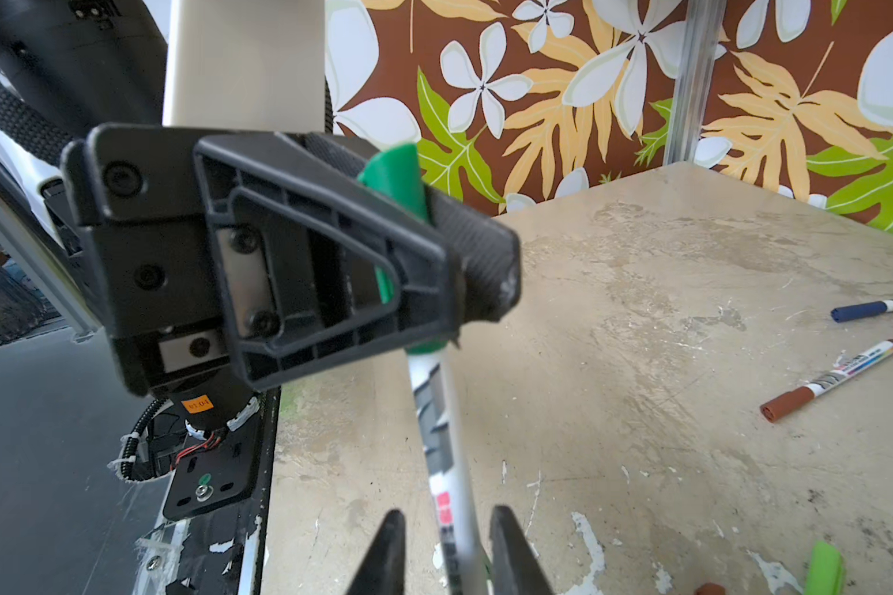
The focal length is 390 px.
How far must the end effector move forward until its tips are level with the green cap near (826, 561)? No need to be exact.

Roughly 3 in.

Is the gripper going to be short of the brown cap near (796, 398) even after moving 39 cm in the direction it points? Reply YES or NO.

NO.

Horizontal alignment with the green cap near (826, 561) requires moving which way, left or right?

Right.

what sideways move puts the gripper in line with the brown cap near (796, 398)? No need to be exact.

Right 11 in.

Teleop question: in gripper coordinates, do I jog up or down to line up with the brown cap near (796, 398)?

Down.

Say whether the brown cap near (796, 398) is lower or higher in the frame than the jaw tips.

Higher.

